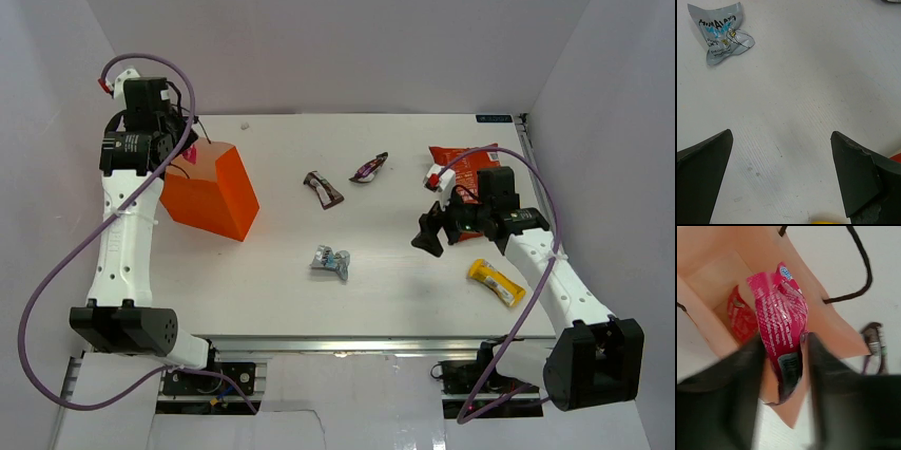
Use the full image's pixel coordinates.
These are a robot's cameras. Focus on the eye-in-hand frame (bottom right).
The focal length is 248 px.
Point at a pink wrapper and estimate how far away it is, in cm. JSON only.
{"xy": [781, 314], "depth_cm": 11.4}
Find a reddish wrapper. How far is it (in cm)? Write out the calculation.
Pixel: (742, 321)
Endpoints: (730, 321), (750, 308)
Size in the image = sqrt((750 - 730)^2 + (321 - 308)^2) = 24 px
Actual size: about 4.1 cm
Distance = focal length * actual size / size in the image = 248 * 4.1 / 24 = 42.4 cm
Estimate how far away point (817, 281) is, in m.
0.232
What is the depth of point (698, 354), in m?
0.440
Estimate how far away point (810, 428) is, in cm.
49.1
